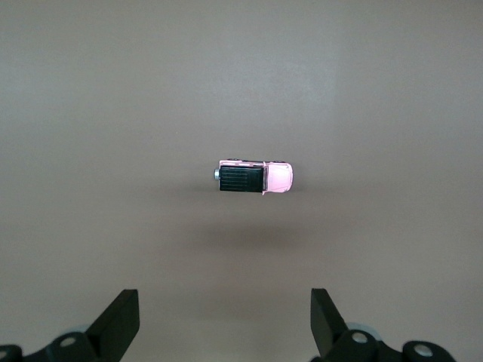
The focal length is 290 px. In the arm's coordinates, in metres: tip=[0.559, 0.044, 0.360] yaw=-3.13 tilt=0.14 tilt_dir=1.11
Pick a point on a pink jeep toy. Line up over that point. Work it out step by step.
Pink jeep toy: pixel (237, 175)
Spot straight below the gripper: (250, 180)
Error right in the picture ≈ -0.021 m
Error up in the picture ≈ 0.008 m
Picture right, in the arm's axes = (cos(yaw), sin(yaw)) = (cos(-3.13), sin(-3.13)) = (-1.000, -0.012)
Picture up, in the arm's axes = (-sin(yaw), cos(yaw)) = (0.012, -1.000)
Move = error right * picture right + error up * picture up = -0.021 * (-1.000, -0.012) + 0.008 * (0.012, -1.000) = (0.021, -0.008) m
Goal = tip + move = (0.559, 0.044) + (0.021, -0.008) = (0.580, 0.036) m
Distance to move = sqrt(0.021^2 + (-0.008)^2) = 0.022 m
Lined up before moving (within 0.02 m)? 0.022 >= 0.02, so no
